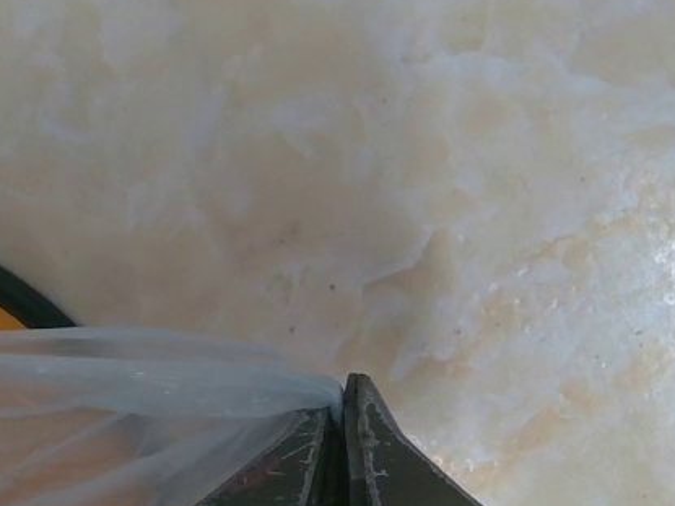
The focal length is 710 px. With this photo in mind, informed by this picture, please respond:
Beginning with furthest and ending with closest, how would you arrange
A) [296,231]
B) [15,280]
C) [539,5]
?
[15,280]
[296,231]
[539,5]

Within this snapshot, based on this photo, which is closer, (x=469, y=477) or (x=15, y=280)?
(x=469, y=477)

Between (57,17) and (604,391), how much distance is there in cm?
19.5

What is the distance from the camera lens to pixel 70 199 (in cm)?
22.4

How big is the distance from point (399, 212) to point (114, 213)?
8.9 centimetres

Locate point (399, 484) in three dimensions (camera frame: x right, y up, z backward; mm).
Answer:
(8, -29, -87)

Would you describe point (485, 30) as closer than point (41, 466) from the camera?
Yes

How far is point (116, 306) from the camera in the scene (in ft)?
0.733

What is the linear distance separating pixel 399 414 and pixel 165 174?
3.95 inches

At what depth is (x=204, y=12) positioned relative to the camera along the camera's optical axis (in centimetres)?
20.8

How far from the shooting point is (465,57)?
7.58 inches

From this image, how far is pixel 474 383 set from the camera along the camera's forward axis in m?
0.199

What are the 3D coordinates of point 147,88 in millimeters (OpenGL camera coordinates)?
(-56, 49, -214)

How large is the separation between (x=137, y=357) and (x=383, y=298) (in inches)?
3.19

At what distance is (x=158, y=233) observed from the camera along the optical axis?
0.218m

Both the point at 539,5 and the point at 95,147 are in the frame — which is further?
the point at 95,147

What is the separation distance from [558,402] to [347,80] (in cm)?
10.9

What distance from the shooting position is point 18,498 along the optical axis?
8.29 inches

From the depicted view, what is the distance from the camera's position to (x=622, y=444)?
0.627 ft

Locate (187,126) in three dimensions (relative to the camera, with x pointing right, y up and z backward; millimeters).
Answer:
(-44, 37, -213)

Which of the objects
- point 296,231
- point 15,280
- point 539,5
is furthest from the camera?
point 15,280

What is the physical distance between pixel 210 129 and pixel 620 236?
120mm

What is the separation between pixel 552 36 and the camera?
0.613ft
